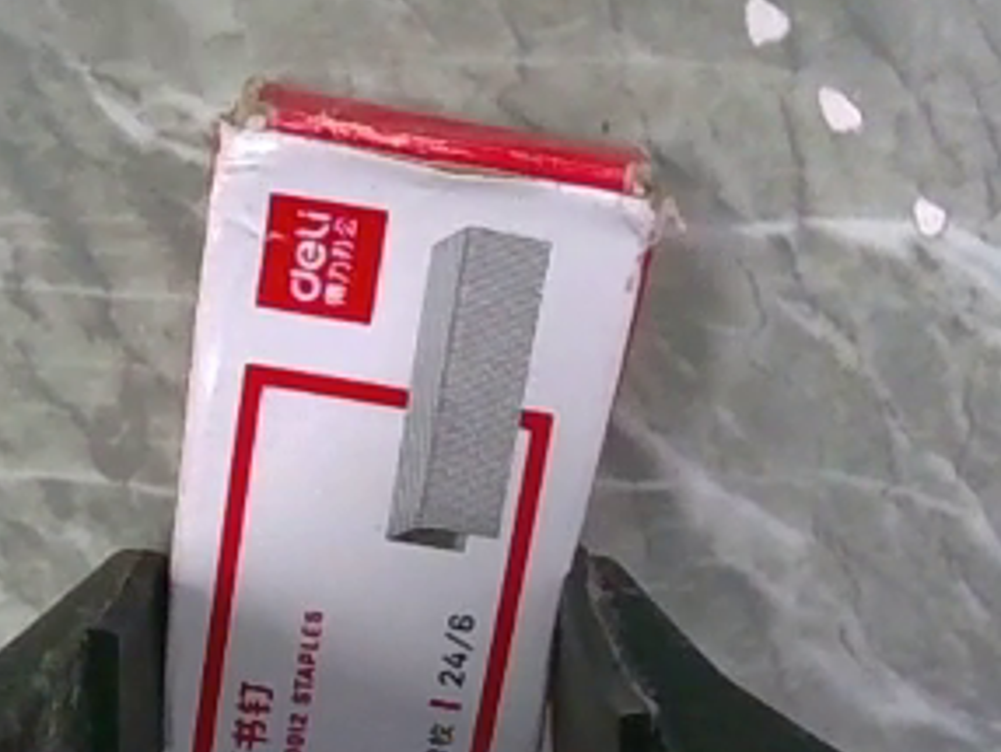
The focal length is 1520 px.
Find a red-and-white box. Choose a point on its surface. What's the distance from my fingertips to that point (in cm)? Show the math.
Where the fingertips would meet: pixel (367, 589), depth ≈ 14.9 cm
Red-and-white box: pixel (425, 246), depth ≈ 12.9 cm
Ahead = object depth - fingertip depth = 12.9 - 14.9 = -2.0 cm
Right of the fingertips ≈ 0.6 cm
Down from the fingertips ≈ -3.2 cm
Distance = √(ahead² + right² + down²) = √((-2.0)² + 0.6² + (-3.2)²) = 3.8 cm
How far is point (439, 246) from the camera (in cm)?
12.9
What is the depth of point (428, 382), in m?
0.131
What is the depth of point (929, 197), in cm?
14.2
